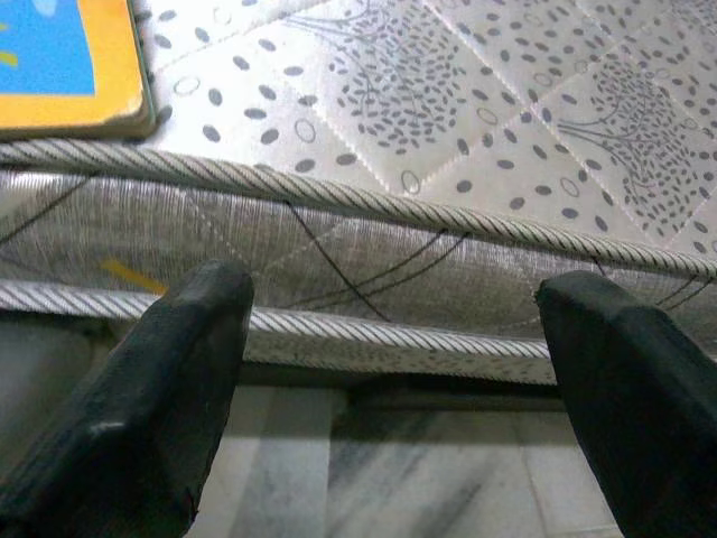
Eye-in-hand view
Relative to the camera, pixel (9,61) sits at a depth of 15.9 cm.
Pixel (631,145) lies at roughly 25.1 cm from the camera.
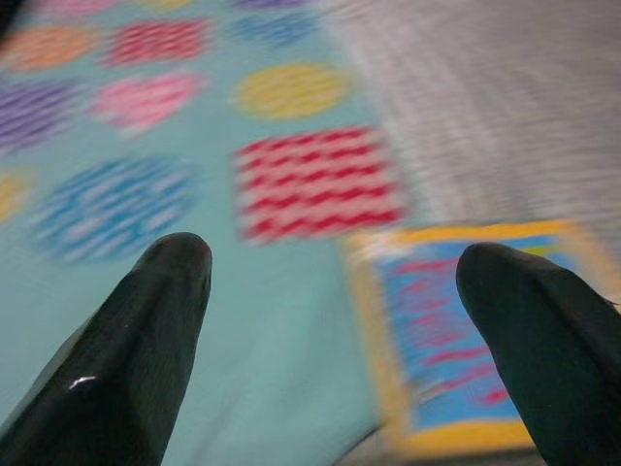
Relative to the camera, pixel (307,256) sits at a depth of 29.5 cm.
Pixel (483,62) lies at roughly 52.3 cm from the camera.
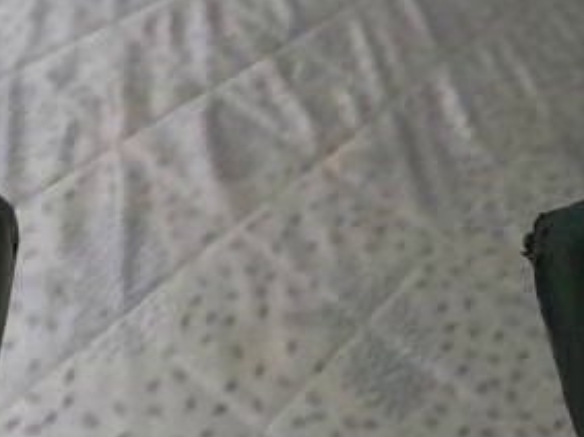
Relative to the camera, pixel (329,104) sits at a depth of 64.4 cm.
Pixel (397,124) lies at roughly 64.9 cm from the camera.
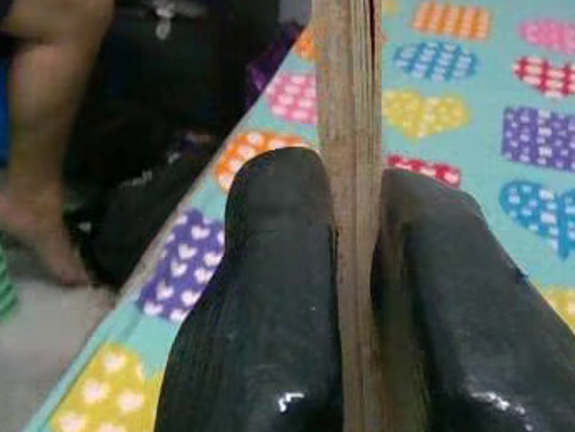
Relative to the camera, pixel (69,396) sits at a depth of 53.0 cm.
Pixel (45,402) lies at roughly 52.3 cm from the camera.
